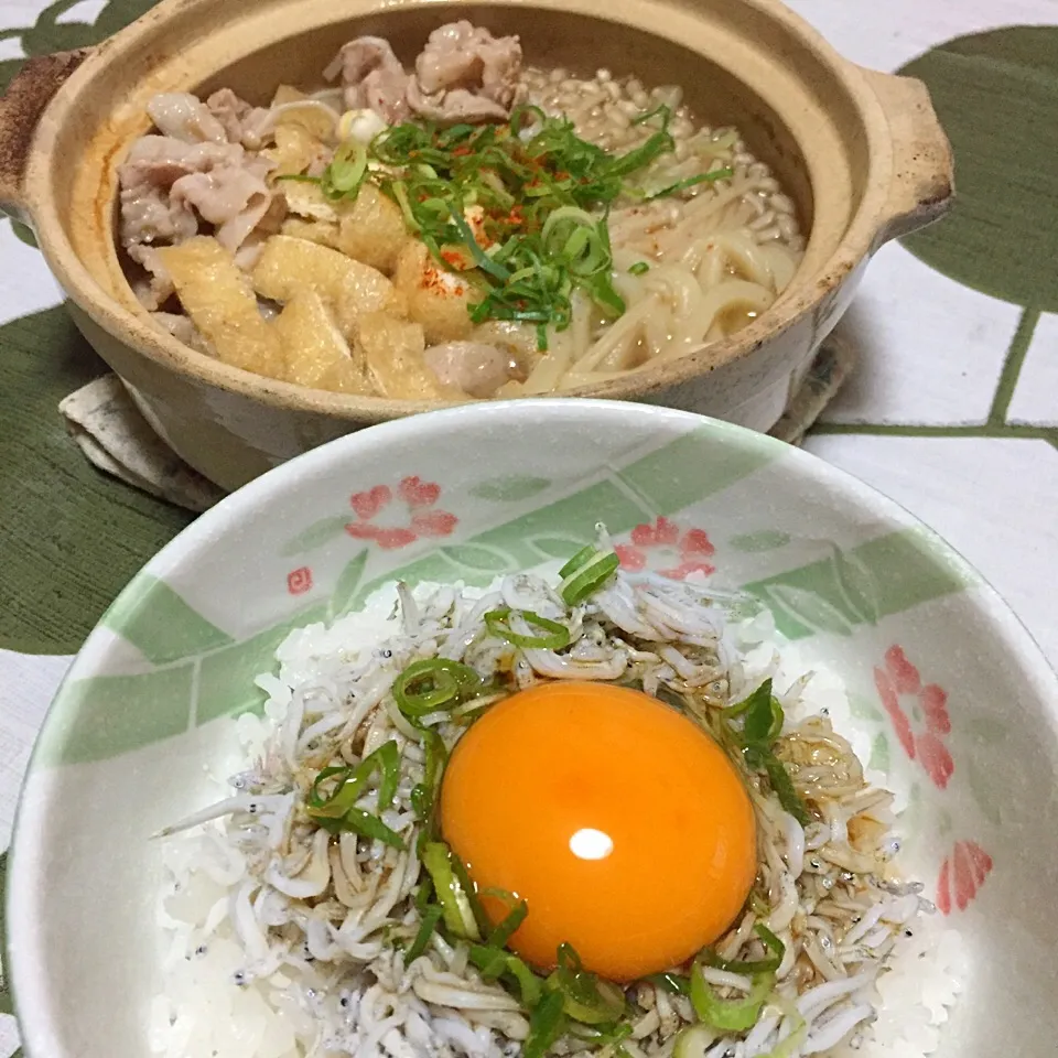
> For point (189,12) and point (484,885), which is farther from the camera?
point (189,12)
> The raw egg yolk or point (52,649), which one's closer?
the raw egg yolk
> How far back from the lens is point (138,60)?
roughly 33.0 centimetres
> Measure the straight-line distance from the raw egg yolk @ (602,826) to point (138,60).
roughly 19.5 centimetres
